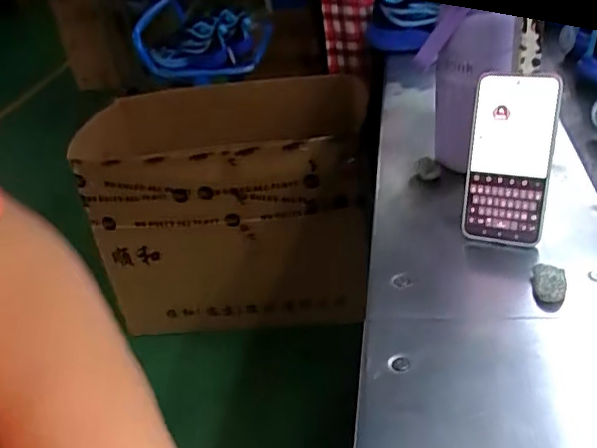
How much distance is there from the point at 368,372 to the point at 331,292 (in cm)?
100.3

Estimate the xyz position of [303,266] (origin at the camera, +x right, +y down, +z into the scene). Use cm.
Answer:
(1.3, 10.2, 143.7)

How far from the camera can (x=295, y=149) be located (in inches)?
47.83

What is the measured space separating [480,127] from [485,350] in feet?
0.715

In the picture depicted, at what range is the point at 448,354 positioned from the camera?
48.2 centimetres

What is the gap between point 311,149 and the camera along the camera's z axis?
4.008 ft

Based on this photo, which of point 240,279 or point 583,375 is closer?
point 583,375

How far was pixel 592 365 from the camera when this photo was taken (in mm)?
450

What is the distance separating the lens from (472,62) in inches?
24.60

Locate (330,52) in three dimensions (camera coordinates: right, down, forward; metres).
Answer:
(0.083, -0.438, 1.527)

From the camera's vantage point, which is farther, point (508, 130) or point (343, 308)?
point (343, 308)

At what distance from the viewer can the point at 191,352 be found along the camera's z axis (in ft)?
5.504

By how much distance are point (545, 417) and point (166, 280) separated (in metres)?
1.239

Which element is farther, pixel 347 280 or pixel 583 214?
pixel 347 280

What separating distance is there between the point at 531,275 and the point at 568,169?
0.587 ft

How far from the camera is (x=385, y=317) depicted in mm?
528

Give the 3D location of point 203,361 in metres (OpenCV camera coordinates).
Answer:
(-0.267, 0.388, 1.681)

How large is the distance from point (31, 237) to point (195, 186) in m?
1.068

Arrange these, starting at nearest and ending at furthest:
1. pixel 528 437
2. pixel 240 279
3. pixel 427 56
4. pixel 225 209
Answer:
pixel 528 437
pixel 427 56
pixel 225 209
pixel 240 279

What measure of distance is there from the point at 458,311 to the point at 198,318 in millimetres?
1170

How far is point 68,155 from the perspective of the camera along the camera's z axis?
1.504 metres

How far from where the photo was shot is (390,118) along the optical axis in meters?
0.850

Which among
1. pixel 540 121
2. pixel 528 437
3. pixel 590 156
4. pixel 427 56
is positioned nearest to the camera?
pixel 528 437
